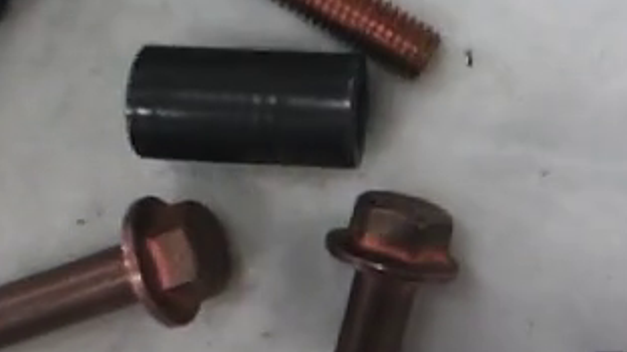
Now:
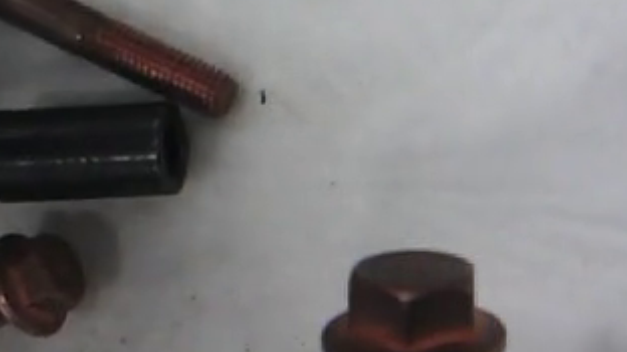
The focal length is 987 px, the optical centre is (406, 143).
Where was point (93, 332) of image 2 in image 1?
[228, 324]
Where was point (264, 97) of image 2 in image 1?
[471, 59]
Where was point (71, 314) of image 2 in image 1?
[208, 303]
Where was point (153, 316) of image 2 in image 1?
[304, 312]
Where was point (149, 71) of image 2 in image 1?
[337, 13]
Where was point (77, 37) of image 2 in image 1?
out of view
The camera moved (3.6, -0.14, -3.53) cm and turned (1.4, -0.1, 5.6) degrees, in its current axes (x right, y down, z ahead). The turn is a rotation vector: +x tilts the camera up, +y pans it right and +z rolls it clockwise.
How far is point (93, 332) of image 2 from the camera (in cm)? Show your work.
Same point in image 1: (228, 324)
Lens distortion: small
Without the rotation = (228, 324) rotated by (-1.4, 0.1, -5.6) degrees = (249, 365)
Parallax in x = 249 − 93 = 156 px
Pixels from centre = 249 − 406 = -157 px
Depth = (focal length × move right − pixels from centre × move ahead) ÷ parallax = (987 × 3.6 − (-157) × (-3.53)) ÷ 156 = (3553.2 − 554.21) ÷ 156 = 2998.99 ÷ 156 = 19.2 cm
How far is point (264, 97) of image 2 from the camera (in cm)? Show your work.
Same point in image 1: (471, 59)
Lens distortion: small
Without the rotation = (471, 59) rotated by (-1.4, 0.1, -5.6) degrees = (465, 77)
Parallax in x = 465 − 264 = 201 px
Pixels from centre = 465 − 406 = 59 px
Depth = (focal length × move right − pixels from centre × move ahead) ÷ parallax = (987 × 3.6 − 59 × (-3.53)) ÷ 201 = (3553.2 − (-208.27)) ÷ 201 = 3761.47 ÷ 201 = 18.7 cm
